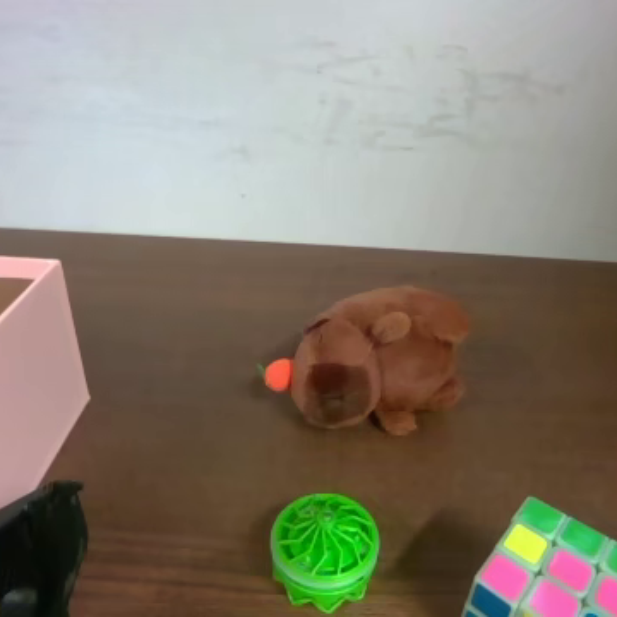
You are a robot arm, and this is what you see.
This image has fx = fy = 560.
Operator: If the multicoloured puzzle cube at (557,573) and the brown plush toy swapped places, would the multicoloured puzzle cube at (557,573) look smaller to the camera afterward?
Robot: yes
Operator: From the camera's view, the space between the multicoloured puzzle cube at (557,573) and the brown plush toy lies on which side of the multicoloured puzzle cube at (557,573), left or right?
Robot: left
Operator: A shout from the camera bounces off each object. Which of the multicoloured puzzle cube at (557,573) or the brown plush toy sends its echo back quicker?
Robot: the multicoloured puzzle cube
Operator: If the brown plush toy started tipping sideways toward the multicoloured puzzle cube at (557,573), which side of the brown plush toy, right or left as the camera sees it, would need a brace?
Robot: right
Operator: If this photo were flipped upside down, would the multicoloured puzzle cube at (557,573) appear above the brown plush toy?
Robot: yes
